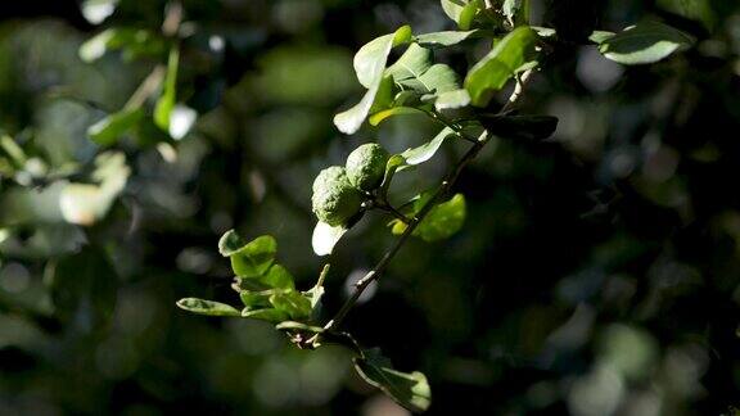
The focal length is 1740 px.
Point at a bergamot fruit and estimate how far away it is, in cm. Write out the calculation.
Position in the image: (334, 197)
Edge pixels: (329, 167), (341, 225)
Apparent span = √((341 − 329)² + (225 − 167)²) = 59 px
True span ≈ 3.8 cm
Distance = focal length × true span / apparent span = 1740 × 3.8 / 59 = 112.1 cm
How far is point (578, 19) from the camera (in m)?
1.10
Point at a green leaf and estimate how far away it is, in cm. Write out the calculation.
Position in the image: (370, 77)
Edge pixels: (343, 132), (401, 27)
Apparent span = √((401 − 343)² + (132 − 27)²) = 120 px
True span ≈ 7.3 cm
Distance = focal length × true span / apparent span = 1740 × 7.3 / 120 = 105.8 cm
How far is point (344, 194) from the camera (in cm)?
111.1
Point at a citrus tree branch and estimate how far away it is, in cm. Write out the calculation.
Position in the image: (424, 209)
Edge pixels: (329, 328), (529, 71)
Apparent span = √((529 − 329)² + (328 − 71)²) = 326 px
True span ≈ 20.8 cm
Distance = focal length × true span / apparent span = 1740 × 20.8 / 326 = 111.0 cm
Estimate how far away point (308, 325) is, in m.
1.10
